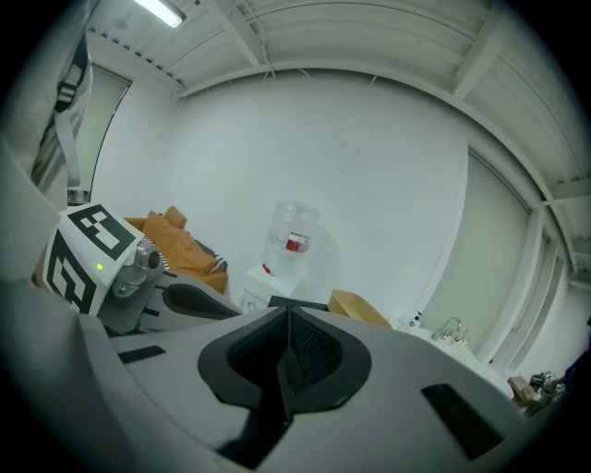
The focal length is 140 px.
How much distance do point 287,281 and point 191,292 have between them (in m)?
0.736

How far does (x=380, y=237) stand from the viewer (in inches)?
33.12

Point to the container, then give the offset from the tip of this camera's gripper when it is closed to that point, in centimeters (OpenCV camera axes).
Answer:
(359, 308), offset (20.0, 15.6, 25.8)

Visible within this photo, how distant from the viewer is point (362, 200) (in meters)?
0.868

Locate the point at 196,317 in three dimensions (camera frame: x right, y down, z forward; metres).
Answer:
(-0.084, 0.068, 0.095)

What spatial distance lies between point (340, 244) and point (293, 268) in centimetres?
36.2

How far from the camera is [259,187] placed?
107.1 cm

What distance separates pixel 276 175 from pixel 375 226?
81.5 centimetres

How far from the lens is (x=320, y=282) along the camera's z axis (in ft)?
3.153

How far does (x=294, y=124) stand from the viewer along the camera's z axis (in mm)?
975

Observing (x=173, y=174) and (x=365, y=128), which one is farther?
(x=173, y=174)

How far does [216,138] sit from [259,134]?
1.800 feet

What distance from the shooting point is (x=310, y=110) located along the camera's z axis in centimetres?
93.1

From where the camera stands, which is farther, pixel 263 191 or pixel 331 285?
pixel 263 191

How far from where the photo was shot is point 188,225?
4.409 feet

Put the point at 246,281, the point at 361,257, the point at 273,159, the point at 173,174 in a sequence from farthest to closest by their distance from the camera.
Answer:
the point at 173,174
the point at 273,159
the point at 361,257
the point at 246,281

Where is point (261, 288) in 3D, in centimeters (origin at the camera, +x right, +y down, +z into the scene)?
(-18.5, 29.2, 75.3)

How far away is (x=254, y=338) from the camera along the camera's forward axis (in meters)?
0.068
